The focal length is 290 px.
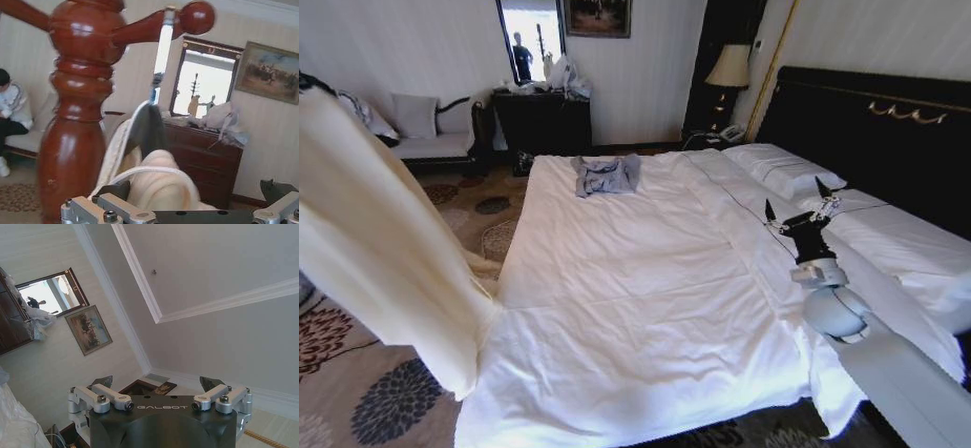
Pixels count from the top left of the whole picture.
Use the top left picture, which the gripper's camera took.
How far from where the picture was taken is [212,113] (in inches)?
124.61

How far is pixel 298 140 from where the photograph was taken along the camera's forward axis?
3350 mm

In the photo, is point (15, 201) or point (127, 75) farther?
point (127, 75)

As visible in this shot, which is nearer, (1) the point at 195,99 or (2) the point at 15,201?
(2) the point at 15,201

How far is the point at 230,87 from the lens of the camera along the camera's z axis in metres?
3.39

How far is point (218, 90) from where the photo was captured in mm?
3416

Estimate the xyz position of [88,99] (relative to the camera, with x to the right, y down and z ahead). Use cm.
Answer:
(-6.9, -1.3, 33.8)

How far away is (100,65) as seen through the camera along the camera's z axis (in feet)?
1.10

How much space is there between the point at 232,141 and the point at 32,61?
2.67 meters

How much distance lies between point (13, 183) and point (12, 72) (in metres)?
1.58

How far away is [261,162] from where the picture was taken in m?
3.45

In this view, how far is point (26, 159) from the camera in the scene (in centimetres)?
358.5

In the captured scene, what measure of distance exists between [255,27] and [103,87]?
341.0 centimetres

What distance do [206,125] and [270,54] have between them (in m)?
1.19

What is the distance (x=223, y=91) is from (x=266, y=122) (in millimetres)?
663

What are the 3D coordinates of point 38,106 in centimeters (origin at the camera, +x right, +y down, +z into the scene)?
(-141.5, -6.7, 384.8)

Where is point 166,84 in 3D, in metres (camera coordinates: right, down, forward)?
(0.219, -0.339, 3.501)

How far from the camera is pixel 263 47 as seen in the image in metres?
3.32

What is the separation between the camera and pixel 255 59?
334.5cm

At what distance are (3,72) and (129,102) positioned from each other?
1.39 metres
